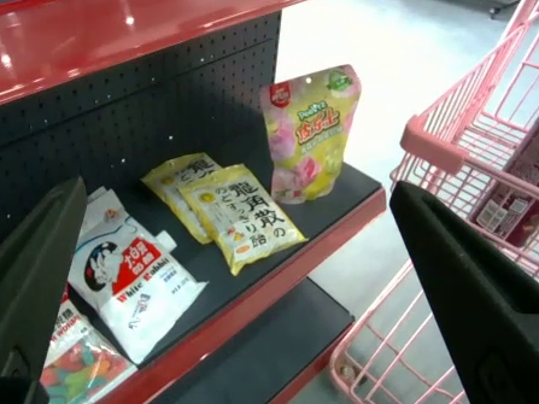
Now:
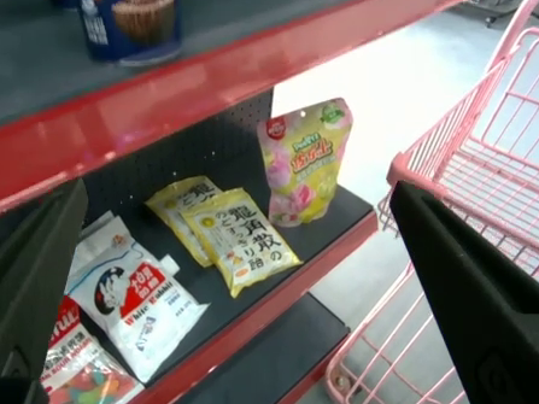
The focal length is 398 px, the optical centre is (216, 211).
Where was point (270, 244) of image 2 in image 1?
[273, 220]
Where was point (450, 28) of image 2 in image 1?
[452, 19]
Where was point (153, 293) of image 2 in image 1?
[148, 269]
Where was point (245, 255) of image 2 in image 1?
[246, 231]
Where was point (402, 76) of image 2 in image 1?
[404, 66]
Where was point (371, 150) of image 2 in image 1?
[374, 139]
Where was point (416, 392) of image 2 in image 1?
[424, 382]
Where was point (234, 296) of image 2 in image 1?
[235, 273]
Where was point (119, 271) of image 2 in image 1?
[112, 247]
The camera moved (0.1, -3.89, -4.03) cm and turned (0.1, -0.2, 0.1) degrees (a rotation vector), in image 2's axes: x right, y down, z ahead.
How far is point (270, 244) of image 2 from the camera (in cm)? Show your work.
Same point in image 1: (273, 220)
Lens distortion: small
Without the rotation = (273, 220) rotated by (-0.1, 0.2, -0.1) degrees = (274, 221)
Parallax in y = 221 - 244 = -23 px
Pixels from centre = 221 - 211 = 10 px
Depth = (focal length · move down - pixels from centre · move ahead) / parallax = (398 · (-3.89) - 10 · (-4.03)) / (-23) = (-1548.22 - (-40.3)) / (-23) = -1507.92 / (-23) = 65.6 cm
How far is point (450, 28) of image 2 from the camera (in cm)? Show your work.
Same point in image 1: (452, 19)
Lens distortion: small
Without the rotation = (452, 19) rotated by (-0.1, 0.2, -0.1) degrees = (453, 19)
Parallax in y = 19 - 28 = -9 px, too small to triangulate
Depth ≈ 259.5 cm
